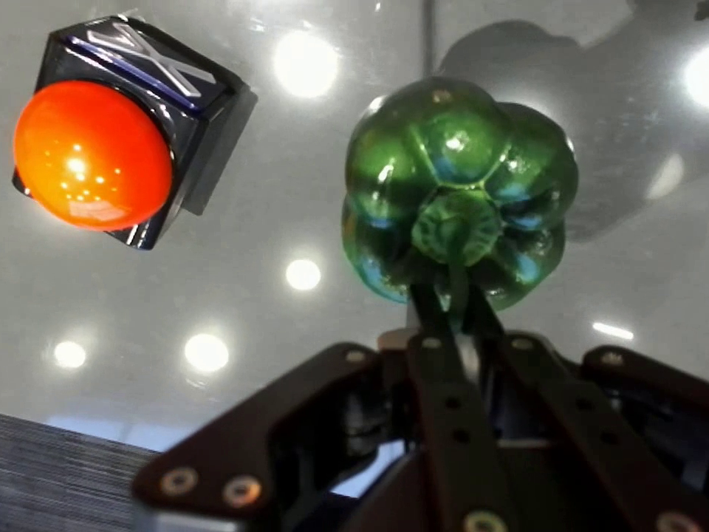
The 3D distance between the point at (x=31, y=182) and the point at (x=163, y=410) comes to 12 inches.
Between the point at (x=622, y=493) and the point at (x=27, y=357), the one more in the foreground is the point at (x=622, y=493).
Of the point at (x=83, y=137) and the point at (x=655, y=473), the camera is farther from the point at (x=83, y=137).
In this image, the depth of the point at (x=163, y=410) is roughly 22 inches.
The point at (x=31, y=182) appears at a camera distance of 12 inches.
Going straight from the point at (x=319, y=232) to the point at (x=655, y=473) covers 14 inches.
